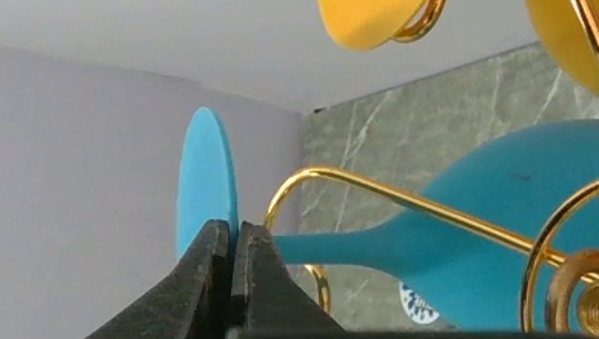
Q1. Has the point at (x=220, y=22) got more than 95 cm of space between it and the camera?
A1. no

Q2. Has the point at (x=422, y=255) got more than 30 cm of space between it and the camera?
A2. no

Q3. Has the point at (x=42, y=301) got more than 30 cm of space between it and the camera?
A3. yes

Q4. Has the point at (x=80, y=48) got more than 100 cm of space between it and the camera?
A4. no

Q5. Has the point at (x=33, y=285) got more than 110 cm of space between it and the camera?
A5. no

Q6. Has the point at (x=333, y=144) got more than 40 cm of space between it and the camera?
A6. yes

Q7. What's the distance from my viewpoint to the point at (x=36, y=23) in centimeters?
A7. 67.2 cm

